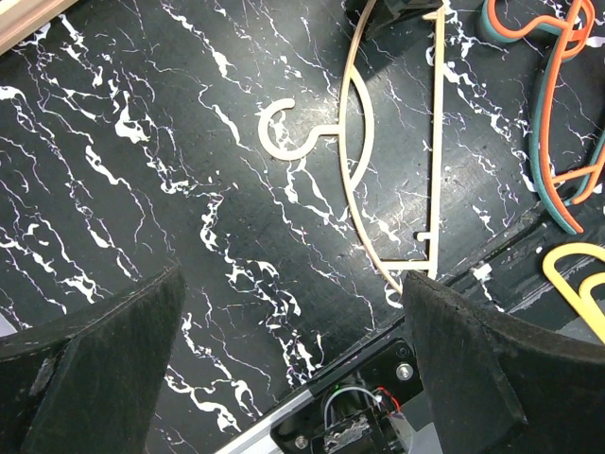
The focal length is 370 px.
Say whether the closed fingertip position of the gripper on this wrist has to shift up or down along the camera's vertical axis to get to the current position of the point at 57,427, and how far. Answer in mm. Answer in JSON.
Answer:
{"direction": "down", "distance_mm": 21}

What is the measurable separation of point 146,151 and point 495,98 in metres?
0.394

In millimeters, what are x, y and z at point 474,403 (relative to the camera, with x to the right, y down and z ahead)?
(42, 41, 87)

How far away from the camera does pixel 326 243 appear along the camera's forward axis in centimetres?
42.4

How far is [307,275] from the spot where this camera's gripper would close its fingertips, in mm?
281

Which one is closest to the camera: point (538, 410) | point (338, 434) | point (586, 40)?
point (538, 410)

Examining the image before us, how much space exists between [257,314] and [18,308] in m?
0.281

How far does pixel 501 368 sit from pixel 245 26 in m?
0.419

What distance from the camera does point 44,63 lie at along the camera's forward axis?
40.1 cm

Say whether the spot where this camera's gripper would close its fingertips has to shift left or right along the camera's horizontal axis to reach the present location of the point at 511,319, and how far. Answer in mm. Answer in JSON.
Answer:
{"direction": "right", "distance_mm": 57}

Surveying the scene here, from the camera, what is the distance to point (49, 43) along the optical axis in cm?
39.9

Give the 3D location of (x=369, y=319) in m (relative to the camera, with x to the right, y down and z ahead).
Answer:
(0.086, 0.105, 0.434)

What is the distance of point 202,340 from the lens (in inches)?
17.13

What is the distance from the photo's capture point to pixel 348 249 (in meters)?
0.425

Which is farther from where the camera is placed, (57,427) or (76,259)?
(76,259)

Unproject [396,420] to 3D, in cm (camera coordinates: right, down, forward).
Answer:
(12.3, 23.2, 44.7)

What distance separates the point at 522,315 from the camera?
43.3 cm

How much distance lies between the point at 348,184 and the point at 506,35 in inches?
8.66

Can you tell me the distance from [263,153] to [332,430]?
0.287 metres

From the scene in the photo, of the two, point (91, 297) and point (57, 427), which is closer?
point (57, 427)

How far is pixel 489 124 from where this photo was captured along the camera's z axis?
41.2 centimetres

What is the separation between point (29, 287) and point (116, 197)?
5.88 inches

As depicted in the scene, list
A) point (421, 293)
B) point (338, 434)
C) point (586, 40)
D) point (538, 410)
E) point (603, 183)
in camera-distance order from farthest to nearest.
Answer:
point (603, 183), point (586, 40), point (338, 434), point (421, 293), point (538, 410)

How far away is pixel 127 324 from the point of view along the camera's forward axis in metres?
0.101

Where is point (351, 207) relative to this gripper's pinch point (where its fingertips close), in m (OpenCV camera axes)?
(0.064, -0.043, 0.269)

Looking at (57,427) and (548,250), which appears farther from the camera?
(548,250)

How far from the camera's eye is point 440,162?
1.361 ft
